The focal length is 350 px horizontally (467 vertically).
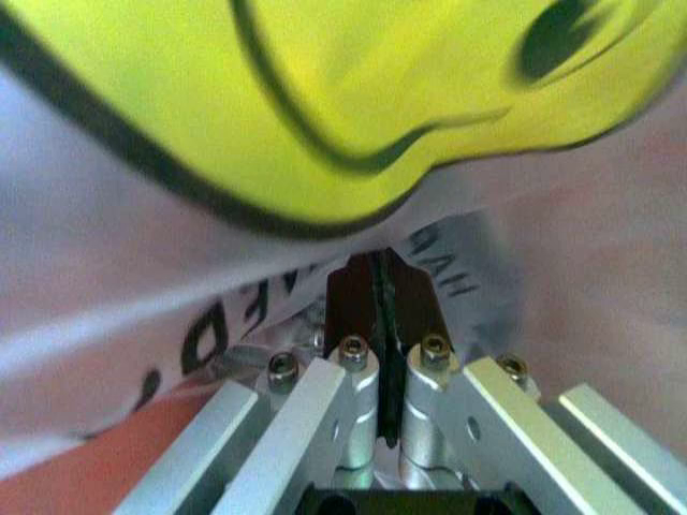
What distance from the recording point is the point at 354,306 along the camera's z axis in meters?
0.113

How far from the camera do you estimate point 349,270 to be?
0.419 feet
